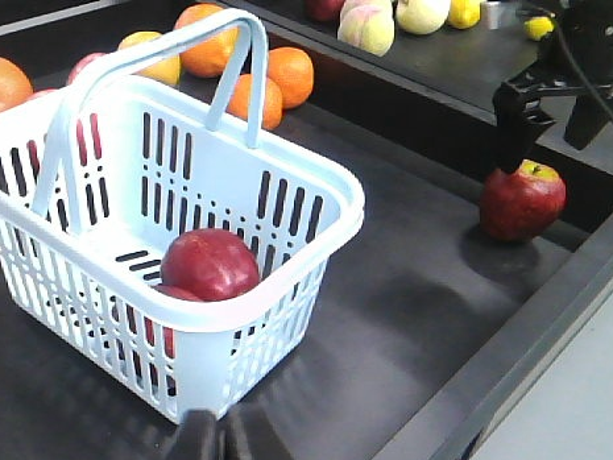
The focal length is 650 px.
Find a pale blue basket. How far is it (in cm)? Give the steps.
Position in the image: (336, 185)
Edge pixels: (24, 309), (318, 154)
Apparent size = sqrt((318 - 24)^2 + (309 - 154)^2) = 332 px
Real size ≈ 26.3 cm
Distance = focal length * real size / apparent size = 650 * 26.3 / 332 = 51.5 cm
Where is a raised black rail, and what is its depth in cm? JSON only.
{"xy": [554, 316], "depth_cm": 47.4}
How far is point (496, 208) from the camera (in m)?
0.635
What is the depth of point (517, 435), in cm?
125.6
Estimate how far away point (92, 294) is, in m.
0.444
